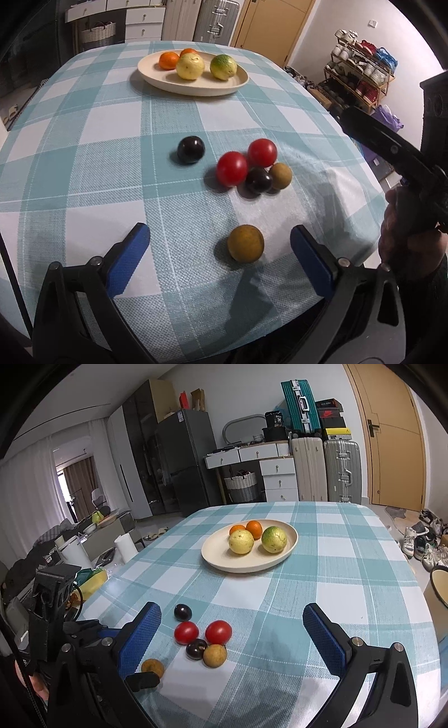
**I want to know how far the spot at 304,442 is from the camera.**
1.4 m.

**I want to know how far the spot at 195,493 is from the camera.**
2.4 m.

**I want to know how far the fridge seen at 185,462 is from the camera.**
2.2 m.

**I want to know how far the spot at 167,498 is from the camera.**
3.0 m.

